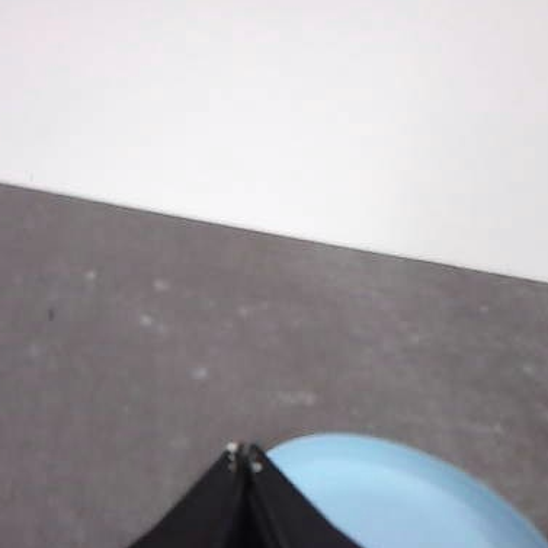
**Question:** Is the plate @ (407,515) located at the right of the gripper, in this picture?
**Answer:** Yes

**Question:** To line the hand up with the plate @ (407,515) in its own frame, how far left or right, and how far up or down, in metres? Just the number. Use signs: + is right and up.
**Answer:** [0.105, -0.187]

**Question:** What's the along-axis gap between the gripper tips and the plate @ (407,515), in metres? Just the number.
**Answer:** 0.243

